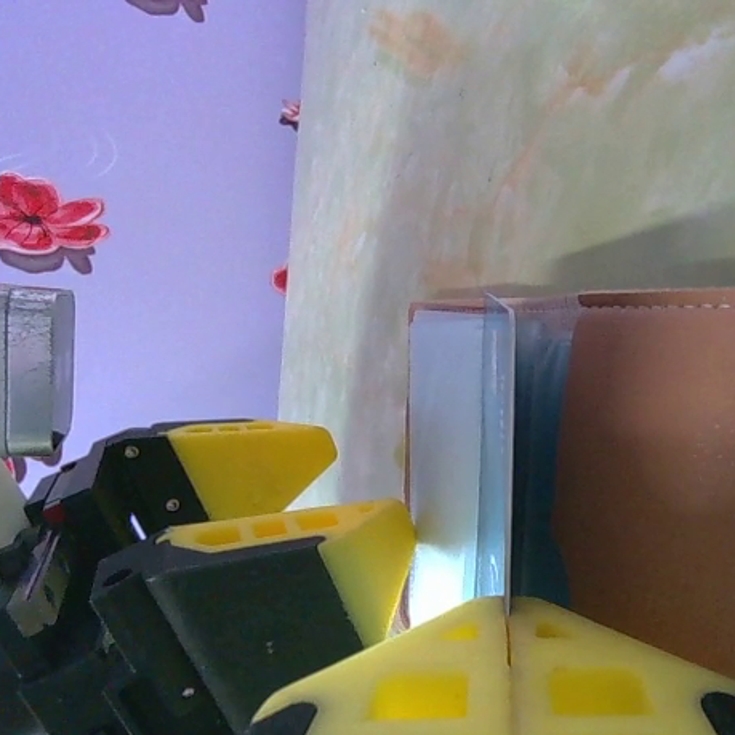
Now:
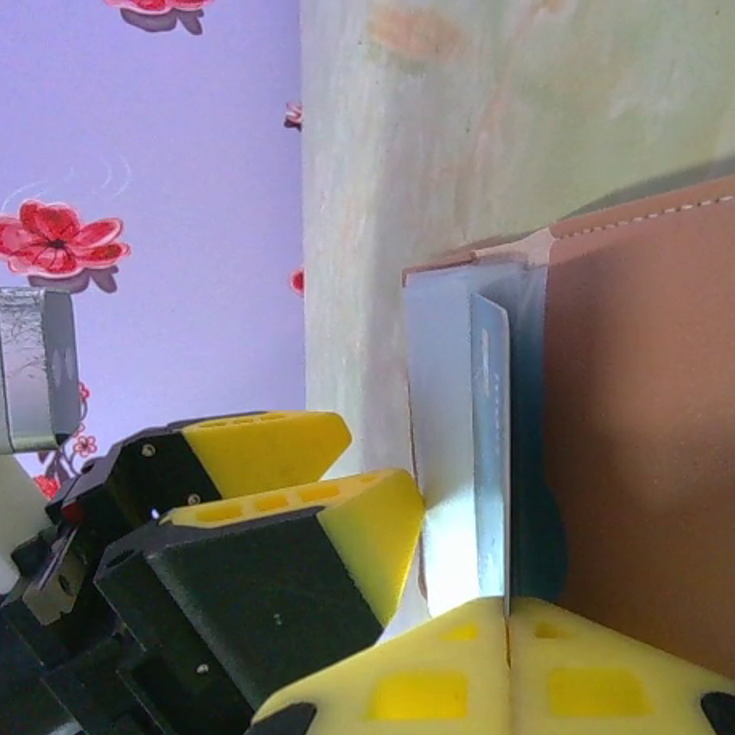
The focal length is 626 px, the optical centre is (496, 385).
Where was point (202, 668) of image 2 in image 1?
[188, 691]
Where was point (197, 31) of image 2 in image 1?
[199, 18]
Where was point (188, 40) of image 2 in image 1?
[188, 26]
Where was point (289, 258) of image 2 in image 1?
[273, 256]
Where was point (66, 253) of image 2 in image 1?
[42, 230]
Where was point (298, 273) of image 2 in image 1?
[281, 271]
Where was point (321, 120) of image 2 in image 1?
[320, 126]
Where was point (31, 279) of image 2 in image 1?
[2, 253]
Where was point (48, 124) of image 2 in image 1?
[35, 95]
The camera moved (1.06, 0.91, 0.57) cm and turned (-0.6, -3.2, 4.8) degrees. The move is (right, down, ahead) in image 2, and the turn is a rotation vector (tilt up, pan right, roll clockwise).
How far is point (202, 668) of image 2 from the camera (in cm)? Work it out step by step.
In image 1: (188, 691)
Lens distortion: small
Corrected for the turn = (188, 691) rotated by (0.6, 3.2, -4.8) degrees = (257, 698)
Shift in x = 257 - 202 = 55 px
Pixels from centre = 257 - 496 = -239 px
Depth = (focal length * move right - pixels from centre * move ahead) / shift = (626 * 1.06 - (-239) * 0.57) / 55 = (663.56 - (-136.23)) / 55 = 799.79 / 55 = 14.5 cm
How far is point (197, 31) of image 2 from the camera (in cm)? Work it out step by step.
In image 1: (199, 18)
Lens distortion: small
Corrected for the turn = (199, 18) rotated by (0.6, 3.2, -4.8) degrees = (210, 43)
Shift in x = 210 - 197 = 13 px
Pixels from centre = 210 - 496 = -286 px
Depth = (focal length * move right - pixels from centre * move ahead) / shift = (626 * 1.06 - (-286) * 0.57) / 13 = (663.56 - (-163.02)) / 13 = 826.58 / 13 = 63.6 cm
